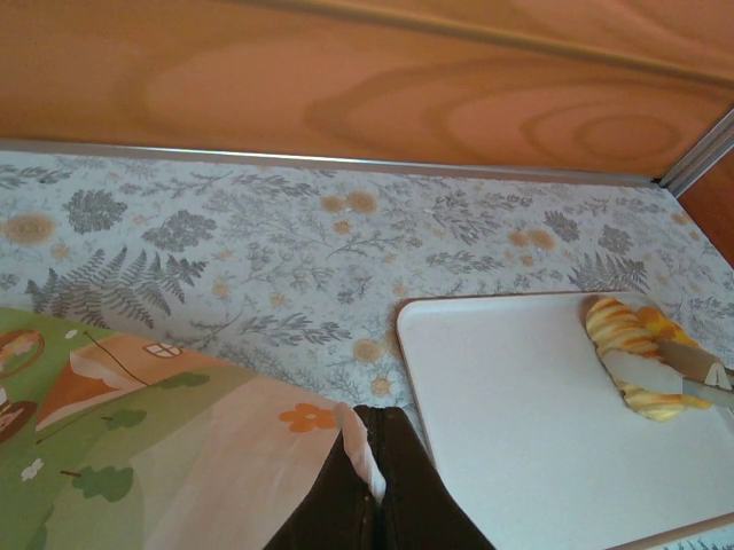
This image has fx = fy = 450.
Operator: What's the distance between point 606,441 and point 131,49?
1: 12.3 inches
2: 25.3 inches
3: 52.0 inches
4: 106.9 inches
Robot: 2
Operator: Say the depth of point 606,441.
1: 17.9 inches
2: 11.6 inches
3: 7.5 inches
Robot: 1
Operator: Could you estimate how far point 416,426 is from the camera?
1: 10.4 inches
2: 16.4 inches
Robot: 2
